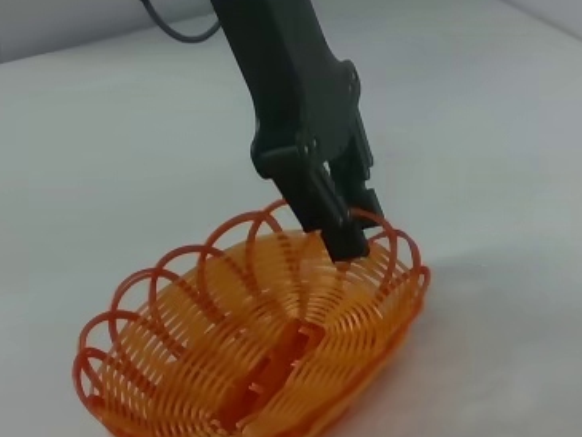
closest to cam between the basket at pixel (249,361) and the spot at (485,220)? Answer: basket at pixel (249,361)
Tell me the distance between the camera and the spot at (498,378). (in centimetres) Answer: 41.7
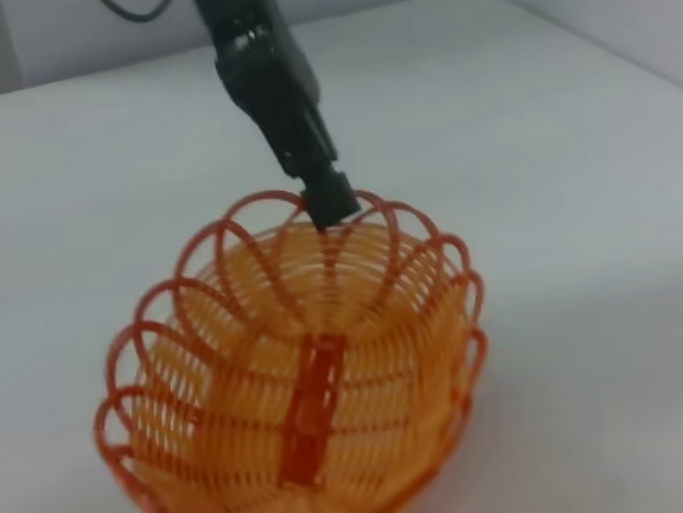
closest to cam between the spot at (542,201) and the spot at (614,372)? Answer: spot at (614,372)
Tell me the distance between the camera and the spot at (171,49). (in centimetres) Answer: 86.5
